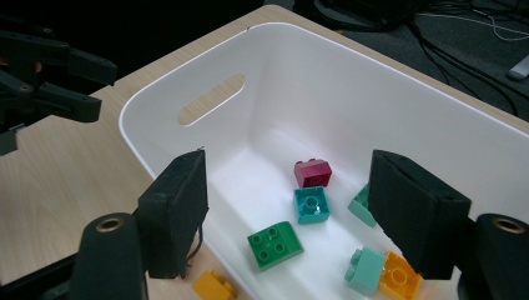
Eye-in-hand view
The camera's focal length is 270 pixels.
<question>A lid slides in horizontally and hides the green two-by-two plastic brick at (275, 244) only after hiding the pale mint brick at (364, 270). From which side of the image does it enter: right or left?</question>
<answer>right</answer>
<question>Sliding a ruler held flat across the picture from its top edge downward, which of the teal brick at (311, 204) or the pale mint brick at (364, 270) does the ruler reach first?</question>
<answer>the teal brick</answer>
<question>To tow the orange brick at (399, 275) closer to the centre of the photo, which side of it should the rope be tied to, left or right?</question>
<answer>left</answer>
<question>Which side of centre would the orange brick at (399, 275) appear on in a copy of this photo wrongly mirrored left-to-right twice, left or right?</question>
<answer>right</answer>
